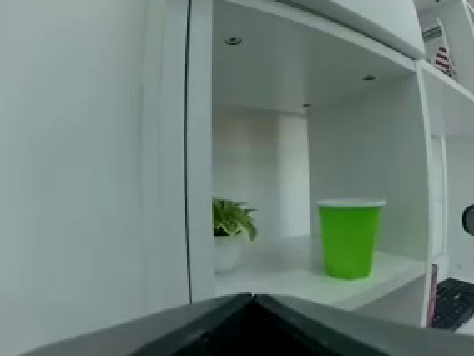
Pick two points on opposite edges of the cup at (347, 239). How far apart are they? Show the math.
True size ≈ 5.6 cm
Endpoints: (319, 239), (376, 239)
Apparent size = 376 - 319 = 57 px
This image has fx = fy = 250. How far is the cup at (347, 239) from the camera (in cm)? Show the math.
Distance from the camera = focal length × true size / apparent size = 250 × 5.6 / 57 = 24.6 cm
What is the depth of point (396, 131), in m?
0.29
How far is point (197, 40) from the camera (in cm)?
14.4
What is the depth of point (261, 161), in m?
0.50
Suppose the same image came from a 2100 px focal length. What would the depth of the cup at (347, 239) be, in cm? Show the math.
Distance from the camera = focal length × true size / apparent size = 2100 × 5.6 / 57 = 206.3 cm
